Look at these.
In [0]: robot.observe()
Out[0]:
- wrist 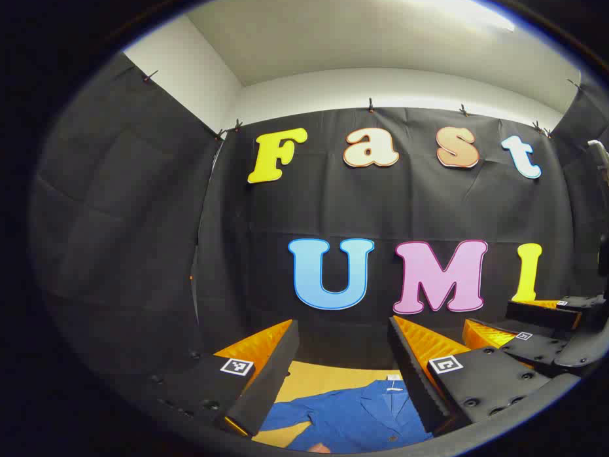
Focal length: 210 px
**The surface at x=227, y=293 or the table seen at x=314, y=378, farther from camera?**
The surface at x=227, y=293

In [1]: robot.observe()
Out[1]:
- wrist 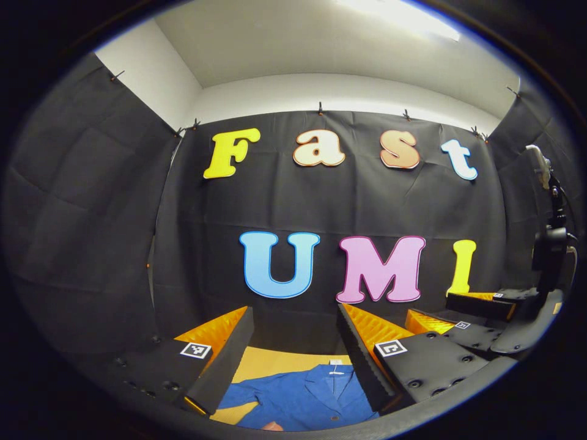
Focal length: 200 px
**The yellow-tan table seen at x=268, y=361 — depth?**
61.1 cm

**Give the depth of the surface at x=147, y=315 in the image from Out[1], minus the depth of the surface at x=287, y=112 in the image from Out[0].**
-50.5 cm

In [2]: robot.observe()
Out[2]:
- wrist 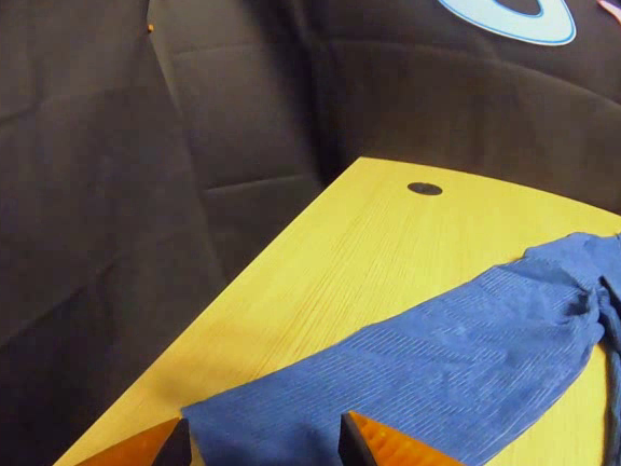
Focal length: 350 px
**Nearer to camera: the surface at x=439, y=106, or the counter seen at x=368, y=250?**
The counter seen at x=368, y=250

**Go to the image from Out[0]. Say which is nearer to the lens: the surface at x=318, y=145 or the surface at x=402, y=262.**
The surface at x=402, y=262

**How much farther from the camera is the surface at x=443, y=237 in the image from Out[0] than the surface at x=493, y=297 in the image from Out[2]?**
39.9 cm

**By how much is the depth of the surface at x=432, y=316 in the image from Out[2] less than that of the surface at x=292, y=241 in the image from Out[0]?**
60.4 cm

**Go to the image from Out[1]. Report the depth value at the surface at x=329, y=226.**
81.3 cm

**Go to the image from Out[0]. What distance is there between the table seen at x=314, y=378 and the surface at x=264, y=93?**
204.3 cm

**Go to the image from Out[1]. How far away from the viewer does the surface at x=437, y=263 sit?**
67.5 cm

